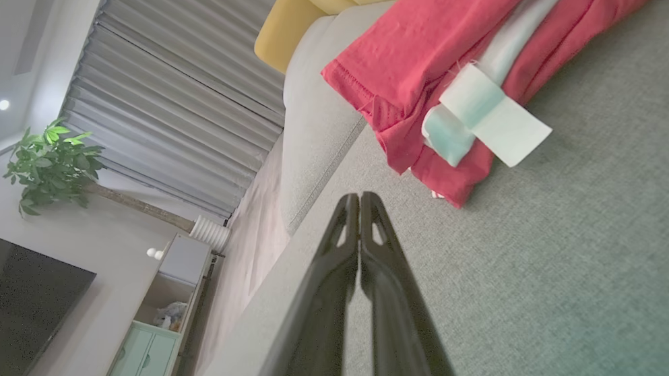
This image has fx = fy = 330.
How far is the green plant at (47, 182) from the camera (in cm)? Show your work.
Physical size ≈ 78.7 cm
Edge pixels: (33, 215), (70, 130)
Size in pixels = sqrt((70 - 33)^2 + (215 - 130)^2) = 93 px
Depth = focal length * physical size / size in pixels = 330 * 78.7 / 93 = 279.3 cm
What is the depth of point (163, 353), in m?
2.072
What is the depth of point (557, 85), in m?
0.179
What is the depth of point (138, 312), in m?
2.436
